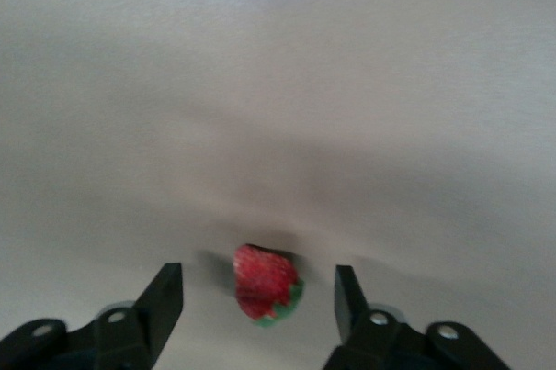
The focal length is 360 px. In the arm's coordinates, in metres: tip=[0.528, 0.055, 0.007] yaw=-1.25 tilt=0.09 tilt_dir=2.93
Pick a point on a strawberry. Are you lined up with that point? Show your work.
Strawberry: at (268, 285)
Going straight down, the gripper lands at: (261, 280)
Error right in the image ≈ 0.005 m
Error up in the image ≈ 0.002 m
Image right, in the arm's axes = (cos(yaw), sin(yaw)) = (cos(-1.25), sin(-1.25)) = (0.315, -0.949)
Image up, in the arm's axes = (-sin(yaw), cos(yaw)) = (0.949, 0.315)
Move = error right · image right + error up · image up = 0.005 · (0.315, -0.949) + 0.002 · (0.949, 0.315) = (0.003, -0.004) m
Target = tip + move = (0.528, 0.055) + (0.003, -0.004) = (0.531, 0.051) m
Length of the move = √(0.003² + (-0.004)²) = 0.005 m
Lined up (within 0.02 m)? 0.005 < 0.02, so yes
